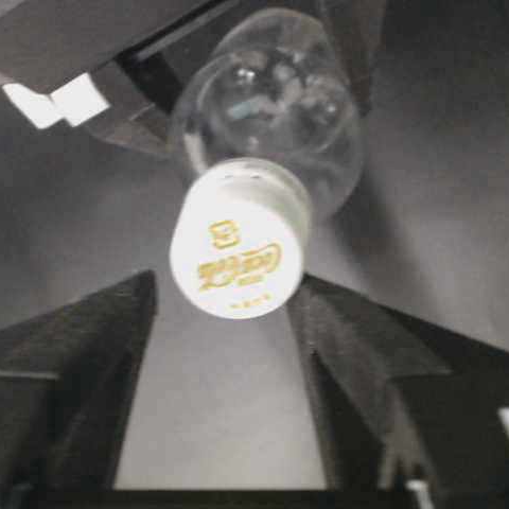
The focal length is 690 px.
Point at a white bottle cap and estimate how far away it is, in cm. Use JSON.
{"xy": [240, 256], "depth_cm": 15.4}
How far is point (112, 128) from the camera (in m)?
0.24
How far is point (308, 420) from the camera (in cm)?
41.8
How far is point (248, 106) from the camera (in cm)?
20.8
